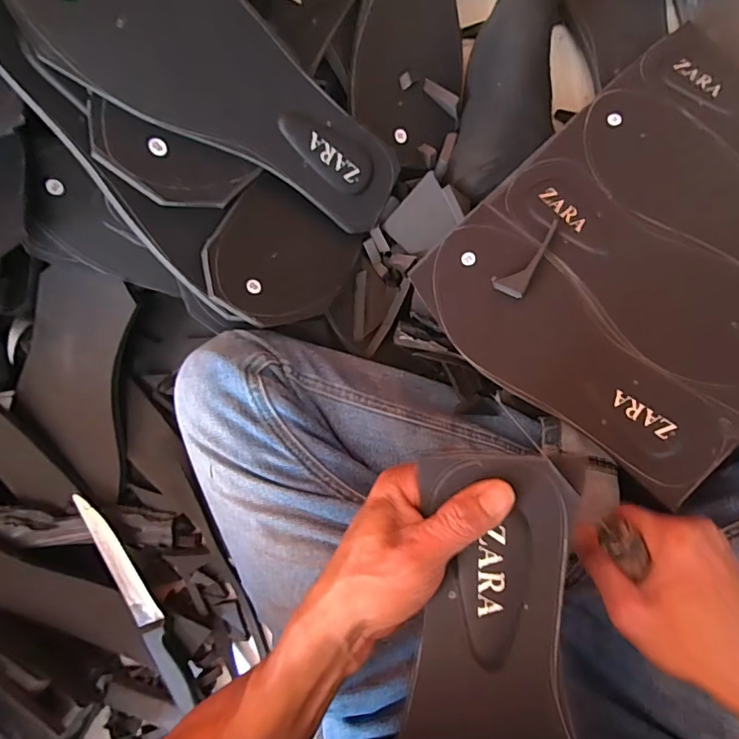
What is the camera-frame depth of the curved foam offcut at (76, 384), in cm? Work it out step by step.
Opposite edges: (102, 272), (85, 493)
Actual size parallel to the image plane ≈ 19.8 cm
Size in the image = √((102 − 85)² + (493 − 272)²) = 222 px
Focal length ≈ 480 px
Depth = focal length × actual size / size in the image = 480 × 19.8 / 222 = 42.8 cm
